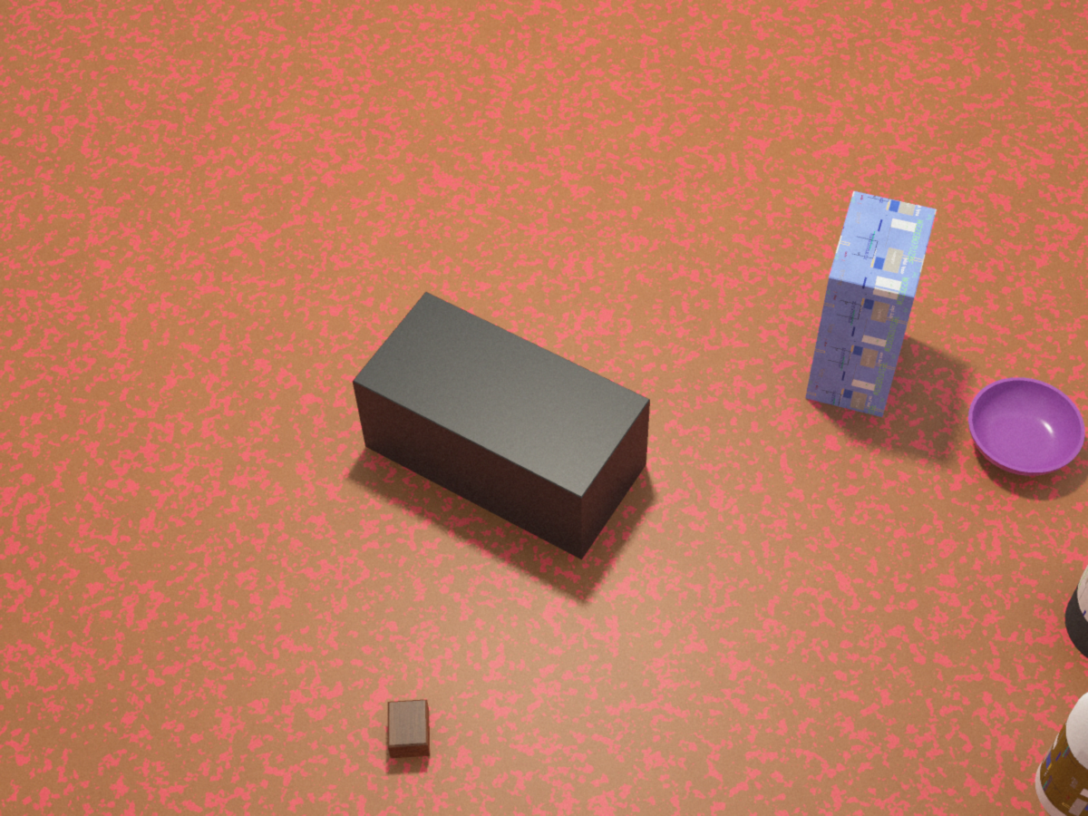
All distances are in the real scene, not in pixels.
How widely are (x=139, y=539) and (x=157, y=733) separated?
0.557 ft

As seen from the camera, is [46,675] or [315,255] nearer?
[46,675]

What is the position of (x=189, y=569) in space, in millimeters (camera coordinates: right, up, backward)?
(-282, -128, -1309)

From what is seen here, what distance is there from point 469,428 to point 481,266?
0.257 metres

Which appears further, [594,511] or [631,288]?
[631,288]

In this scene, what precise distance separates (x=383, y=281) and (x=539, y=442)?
0.291 meters

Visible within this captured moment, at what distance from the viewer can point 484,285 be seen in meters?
1.466

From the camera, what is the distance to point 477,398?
4.200 ft

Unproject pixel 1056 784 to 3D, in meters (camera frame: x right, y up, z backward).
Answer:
(0.358, -0.263, -1.151)

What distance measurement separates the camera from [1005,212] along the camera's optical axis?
1.501 meters

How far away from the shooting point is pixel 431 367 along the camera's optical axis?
1.298m

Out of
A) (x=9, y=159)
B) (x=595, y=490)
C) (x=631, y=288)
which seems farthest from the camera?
(x=9, y=159)

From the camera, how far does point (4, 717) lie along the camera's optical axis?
1241 mm

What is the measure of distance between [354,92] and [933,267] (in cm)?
57.7

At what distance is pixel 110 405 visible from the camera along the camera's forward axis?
4.594 feet

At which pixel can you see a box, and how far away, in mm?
(869,302), 1265 mm

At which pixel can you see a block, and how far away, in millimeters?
(408,728), 1205 millimeters

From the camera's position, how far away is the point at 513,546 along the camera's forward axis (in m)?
1.315

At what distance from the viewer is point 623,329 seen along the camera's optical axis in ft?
4.708
